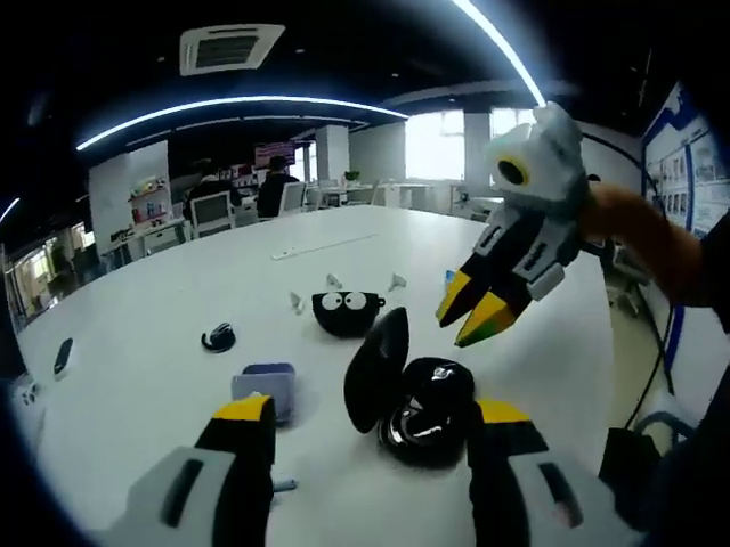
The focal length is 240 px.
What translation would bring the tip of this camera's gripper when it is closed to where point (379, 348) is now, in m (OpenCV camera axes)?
(0.008, -0.015, 0.019)

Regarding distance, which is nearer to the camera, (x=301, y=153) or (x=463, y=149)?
(x=463, y=149)

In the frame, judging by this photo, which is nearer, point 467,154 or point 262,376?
point 262,376

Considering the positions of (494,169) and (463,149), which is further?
(463,149)

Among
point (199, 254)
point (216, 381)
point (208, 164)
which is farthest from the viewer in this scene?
point (208, 164)

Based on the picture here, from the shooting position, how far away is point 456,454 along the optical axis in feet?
0.399

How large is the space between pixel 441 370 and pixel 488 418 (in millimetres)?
94

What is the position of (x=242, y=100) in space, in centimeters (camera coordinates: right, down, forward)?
(-209.6, -306.8, 259.1)

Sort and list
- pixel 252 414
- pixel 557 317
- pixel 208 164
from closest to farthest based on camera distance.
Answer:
pixel 252 414, pixel 557 317, pixel 208 164

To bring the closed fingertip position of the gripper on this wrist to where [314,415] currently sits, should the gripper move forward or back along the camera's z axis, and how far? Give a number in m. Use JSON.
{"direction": "forward", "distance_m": 0.032}

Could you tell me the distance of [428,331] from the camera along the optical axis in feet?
0.813

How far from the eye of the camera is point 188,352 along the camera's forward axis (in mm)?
207

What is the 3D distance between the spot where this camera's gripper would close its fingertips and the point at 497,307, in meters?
0.100

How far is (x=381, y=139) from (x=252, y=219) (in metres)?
4.601

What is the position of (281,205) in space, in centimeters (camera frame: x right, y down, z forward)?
(-90.5, -83.9, 220.7)

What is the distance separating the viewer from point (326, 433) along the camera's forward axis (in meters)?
0.142

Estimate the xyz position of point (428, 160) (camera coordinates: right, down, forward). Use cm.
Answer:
(131.5, -295.4, 484.9)

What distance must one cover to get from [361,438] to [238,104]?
16.932 feet

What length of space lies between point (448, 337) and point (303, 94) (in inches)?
188.84

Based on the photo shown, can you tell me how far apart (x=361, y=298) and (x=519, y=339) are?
0.179m

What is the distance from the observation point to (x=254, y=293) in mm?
337

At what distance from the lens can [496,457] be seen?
0.175ft

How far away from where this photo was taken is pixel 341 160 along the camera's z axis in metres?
5.903

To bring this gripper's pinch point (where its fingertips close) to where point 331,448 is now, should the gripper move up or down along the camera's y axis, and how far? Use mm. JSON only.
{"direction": "down", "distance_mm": 54}

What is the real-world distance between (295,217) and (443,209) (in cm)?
454.7

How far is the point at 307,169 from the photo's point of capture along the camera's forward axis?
6.101 meters

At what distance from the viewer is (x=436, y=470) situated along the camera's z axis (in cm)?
11.4
